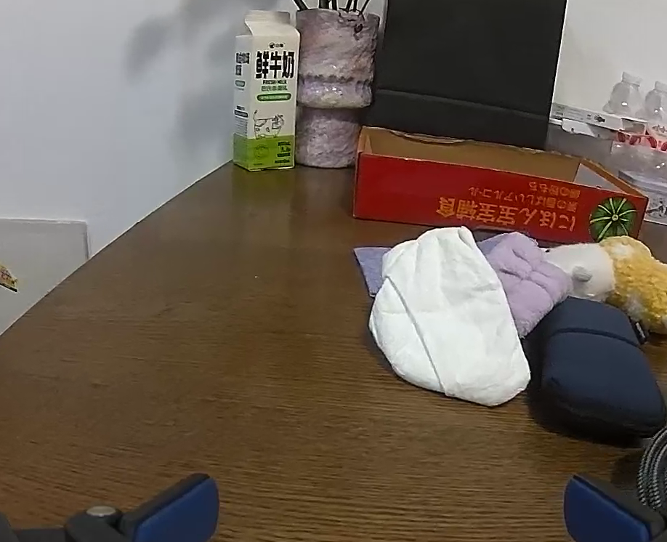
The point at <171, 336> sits 0.330 m from the camera.
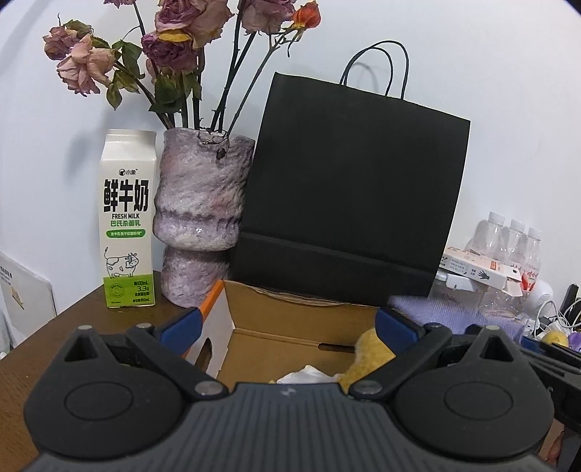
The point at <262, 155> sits 0.295 m from the camera.
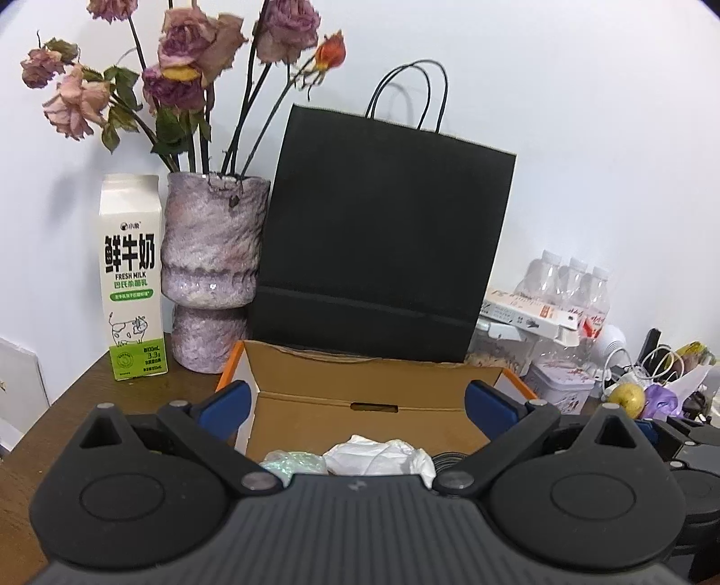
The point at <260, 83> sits 0.255 m from the camera.
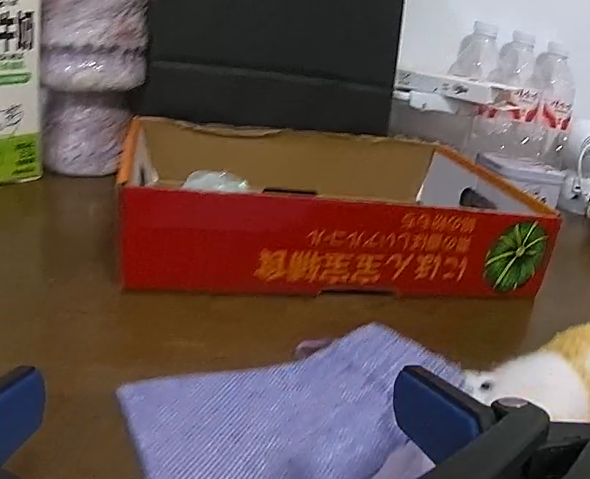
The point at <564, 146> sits 0.688 m from the camera.
